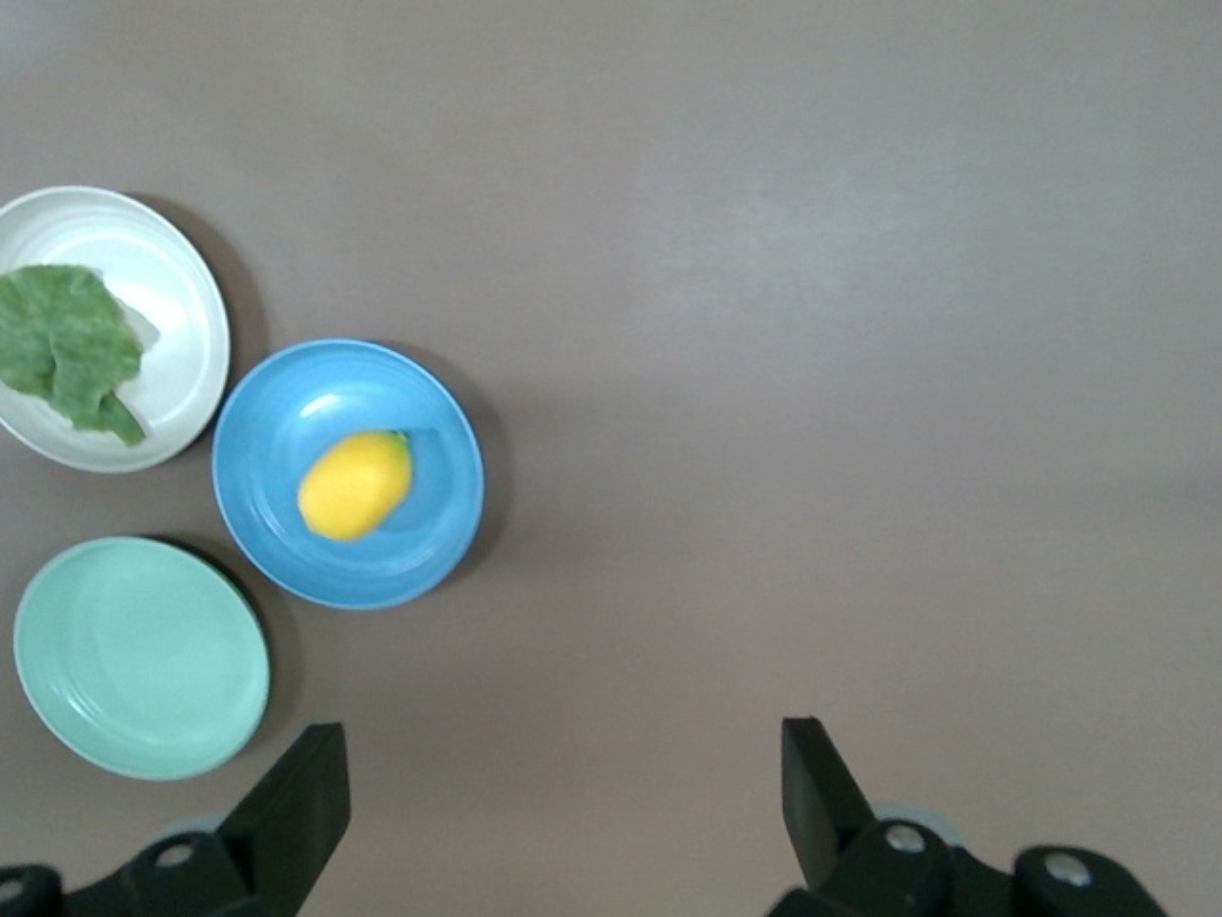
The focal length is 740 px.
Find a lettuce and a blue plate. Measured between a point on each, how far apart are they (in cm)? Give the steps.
Lettuce: at (69, 344), depth ≈ 52.4 cm
Blue plate: at (316, 392), depth ≈ 54.3 cm
Difference across the image ≈ 17.3 cm
Depth difference = 54.3 - 52.4 = 1.9 cm
Total distance = √(difference across the image² + depth difference²) = √(17.3² + 1.9²) = 17.4 cm
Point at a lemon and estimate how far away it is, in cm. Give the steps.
Pixel: (358, 482)
Edges: (311, 529), (404, 436)
Size in pixels = √((404 - 311)² + (529 - 436)²) = 132 px
True size ≈ 8.9 cm
Depth = focal length · true size / size in pixels = 740 · 8.9 / 132 = 49.9 cm
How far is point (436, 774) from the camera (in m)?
0.605
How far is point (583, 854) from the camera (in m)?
0.610
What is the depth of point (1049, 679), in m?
0.560
